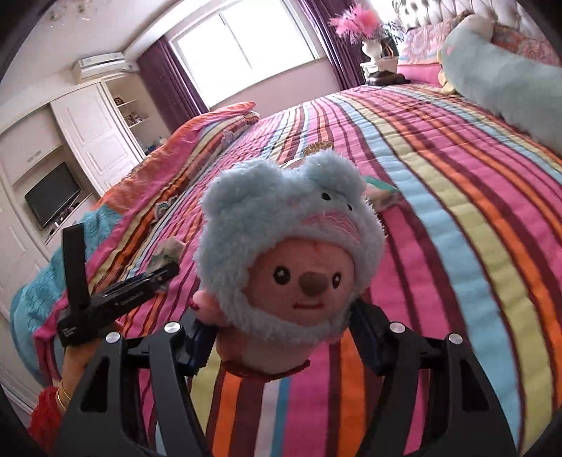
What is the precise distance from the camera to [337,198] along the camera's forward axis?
84mm

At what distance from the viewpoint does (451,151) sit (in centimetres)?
24.0

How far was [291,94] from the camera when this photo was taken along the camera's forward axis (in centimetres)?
225.0

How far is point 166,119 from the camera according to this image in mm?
2401

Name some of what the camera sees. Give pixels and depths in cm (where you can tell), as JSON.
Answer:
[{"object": "pink plush toy", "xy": [292, 239], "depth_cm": 7.5}, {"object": "vase", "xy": [374, 53]}, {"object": "TV", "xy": [53, 197]}]

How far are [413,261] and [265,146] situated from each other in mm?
587

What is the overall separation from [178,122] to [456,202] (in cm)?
316.9

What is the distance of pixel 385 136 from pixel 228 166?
464mm

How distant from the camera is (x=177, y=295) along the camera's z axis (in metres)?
0.27

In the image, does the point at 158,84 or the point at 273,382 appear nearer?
the point at 273,382

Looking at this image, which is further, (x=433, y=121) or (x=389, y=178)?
(x=433, y=121)

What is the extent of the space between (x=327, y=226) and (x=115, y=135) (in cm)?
263.8

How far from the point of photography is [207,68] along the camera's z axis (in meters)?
2.12

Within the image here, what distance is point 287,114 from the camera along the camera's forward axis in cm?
104.0

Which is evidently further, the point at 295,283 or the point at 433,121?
the point at 433,121

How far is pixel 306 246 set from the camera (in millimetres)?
76

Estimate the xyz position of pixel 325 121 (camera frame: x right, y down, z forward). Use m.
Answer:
(0.127, -0.344, 0.607)

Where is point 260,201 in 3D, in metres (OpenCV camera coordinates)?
(-0.009, -0.010, 0.074)
